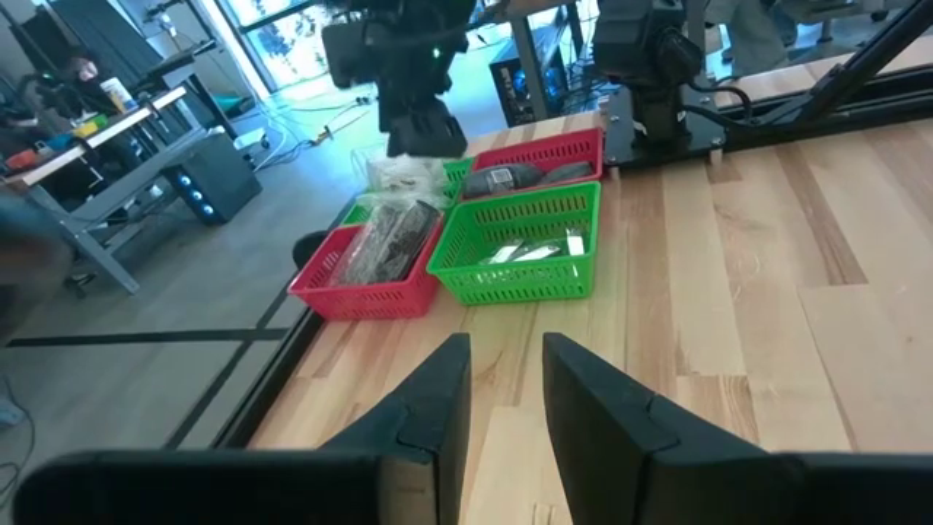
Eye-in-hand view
Is the green basket seen at (532,216)'s width under 5 in? no
Estimate the distance between the camera and the green basket seen at (532,216). 19.2 in
Say the depth of the red basket seen at (394,299). 18.1 in
